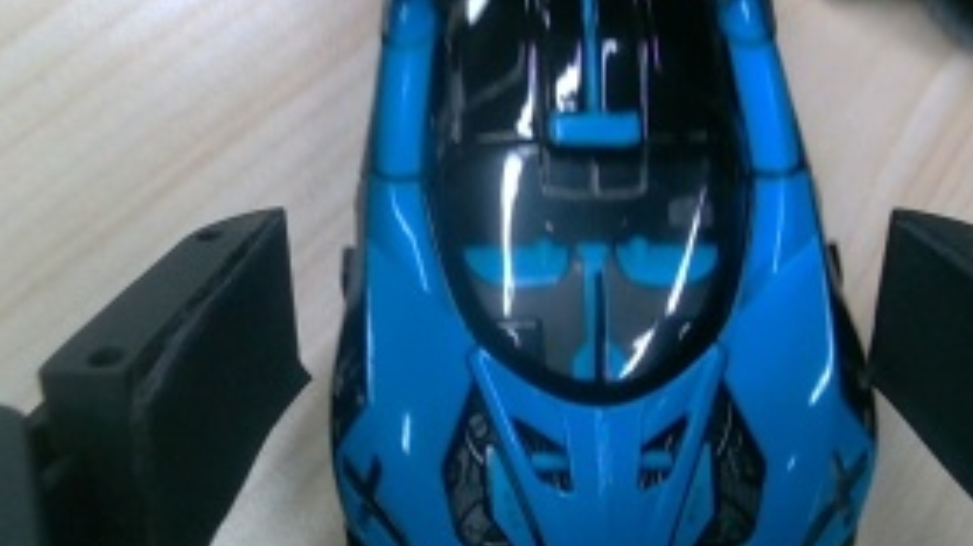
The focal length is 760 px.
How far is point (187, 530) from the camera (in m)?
0.071
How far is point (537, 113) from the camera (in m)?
0.105
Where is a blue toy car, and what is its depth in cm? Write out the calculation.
Pixel: (603, 404)
Edge pixels: (358, 203), (813, 203)
Apparent size = 813 - 358 = 455 px
Real size ~ 6.1 cm
Distance = focal length * real size / apparent size = 760 * 6.1 / 455 = 10.2 cm
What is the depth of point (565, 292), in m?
0.100
